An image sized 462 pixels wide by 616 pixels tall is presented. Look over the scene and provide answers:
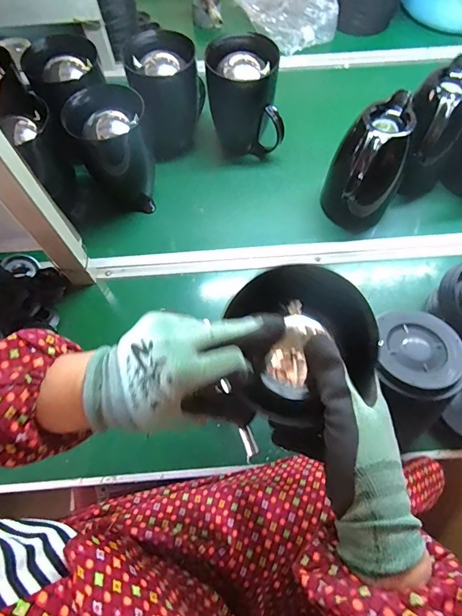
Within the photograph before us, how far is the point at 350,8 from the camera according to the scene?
93.5 cm

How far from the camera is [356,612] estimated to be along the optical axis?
0.217m

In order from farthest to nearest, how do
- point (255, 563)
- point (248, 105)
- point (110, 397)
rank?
1. point (248, 105)
2. point (255, 563)
3. point (110, 397)

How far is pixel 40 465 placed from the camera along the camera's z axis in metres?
0.553

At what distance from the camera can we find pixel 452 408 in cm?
55.2

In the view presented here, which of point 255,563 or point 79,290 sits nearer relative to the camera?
point 255,563

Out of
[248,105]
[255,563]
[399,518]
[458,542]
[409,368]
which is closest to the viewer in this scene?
[399,518]

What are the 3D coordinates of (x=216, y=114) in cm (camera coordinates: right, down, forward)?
(-2.9, -37.9, 72.0)

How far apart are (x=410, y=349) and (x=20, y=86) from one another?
2.582 feet

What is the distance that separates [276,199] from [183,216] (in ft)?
0.616

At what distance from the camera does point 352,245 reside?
71.1 centimetres

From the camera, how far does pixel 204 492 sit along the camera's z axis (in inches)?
17.18

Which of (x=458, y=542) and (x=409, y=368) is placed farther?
(x=458, y=542)

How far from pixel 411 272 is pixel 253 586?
1.788 ft

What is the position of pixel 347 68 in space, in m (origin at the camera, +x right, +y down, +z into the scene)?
(0.288, -0.590, 0.906)

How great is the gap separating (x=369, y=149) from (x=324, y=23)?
60.3cm

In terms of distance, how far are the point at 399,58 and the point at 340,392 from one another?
3.369ft

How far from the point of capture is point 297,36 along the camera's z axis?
35.45 inches

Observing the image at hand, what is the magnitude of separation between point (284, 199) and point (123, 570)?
64.6cm

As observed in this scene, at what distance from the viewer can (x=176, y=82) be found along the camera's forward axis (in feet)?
2.191

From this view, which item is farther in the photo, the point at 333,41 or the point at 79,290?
the point at 333,41

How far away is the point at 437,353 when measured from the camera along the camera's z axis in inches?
17.57

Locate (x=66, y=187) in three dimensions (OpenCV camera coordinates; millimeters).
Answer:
(-326, -241, 735)
